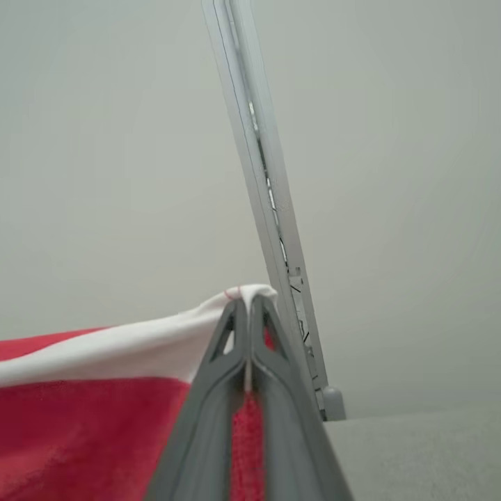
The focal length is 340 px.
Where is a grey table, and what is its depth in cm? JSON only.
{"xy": [495, 446], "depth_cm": 32.5}
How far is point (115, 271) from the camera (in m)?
0.679
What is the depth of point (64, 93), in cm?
61.5
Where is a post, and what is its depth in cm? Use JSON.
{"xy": [265, 209], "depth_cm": 58.4}
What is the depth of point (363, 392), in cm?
63.2
